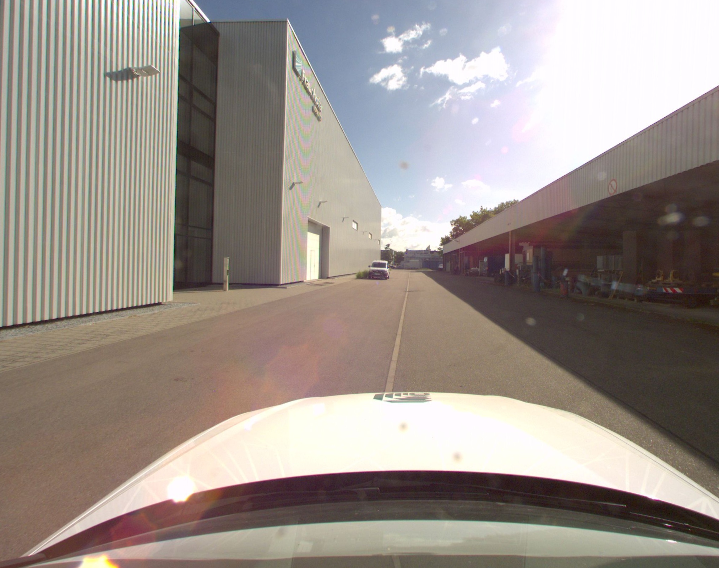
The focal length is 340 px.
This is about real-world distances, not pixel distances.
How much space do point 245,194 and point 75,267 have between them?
12.2 metres

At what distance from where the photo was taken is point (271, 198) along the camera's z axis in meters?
19.1

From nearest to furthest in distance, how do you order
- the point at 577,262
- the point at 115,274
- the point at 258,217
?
the point at 115,274 < the point at 258,217 < the point at 577,262

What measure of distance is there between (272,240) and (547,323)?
1478 centimetres

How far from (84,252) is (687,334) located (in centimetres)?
1299

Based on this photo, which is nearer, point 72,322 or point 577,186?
point 72,322

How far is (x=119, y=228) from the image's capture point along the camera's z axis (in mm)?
8943

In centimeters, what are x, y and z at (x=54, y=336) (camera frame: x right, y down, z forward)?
(-521, 86, 665)

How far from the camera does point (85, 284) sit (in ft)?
26.8

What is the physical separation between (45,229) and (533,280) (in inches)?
842

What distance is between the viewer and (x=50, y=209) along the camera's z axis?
7340 millimetres

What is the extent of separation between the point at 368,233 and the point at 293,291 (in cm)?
3993

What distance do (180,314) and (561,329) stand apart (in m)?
9.28

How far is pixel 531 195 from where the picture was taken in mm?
19673

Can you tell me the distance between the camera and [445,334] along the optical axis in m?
7.28

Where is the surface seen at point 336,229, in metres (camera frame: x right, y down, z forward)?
(-2.02, -4.99, 32.13)

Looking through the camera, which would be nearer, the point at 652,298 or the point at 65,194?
the point at 65,194

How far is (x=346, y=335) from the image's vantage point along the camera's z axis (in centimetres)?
738

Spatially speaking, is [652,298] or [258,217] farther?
[258,217]

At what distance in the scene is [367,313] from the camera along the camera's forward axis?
34.1 ft

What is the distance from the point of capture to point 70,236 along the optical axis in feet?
25.5

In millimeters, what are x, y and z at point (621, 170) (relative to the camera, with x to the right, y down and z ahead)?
(9135, -3879, 10858)

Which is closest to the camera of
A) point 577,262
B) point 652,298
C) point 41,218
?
point 41,218
